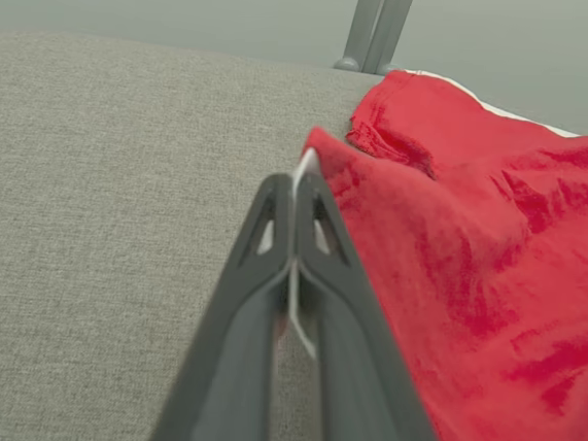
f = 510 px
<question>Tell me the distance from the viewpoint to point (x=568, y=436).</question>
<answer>about 8.2 inches</answer>
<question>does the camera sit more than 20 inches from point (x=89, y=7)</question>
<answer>yes</answer>
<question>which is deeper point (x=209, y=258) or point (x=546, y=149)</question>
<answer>point (x=546, y=149)</answer>
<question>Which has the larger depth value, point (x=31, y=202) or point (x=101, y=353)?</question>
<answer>point (x=31, y=202)</answer>
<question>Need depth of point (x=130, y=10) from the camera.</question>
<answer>about 26.5 inches</answer>
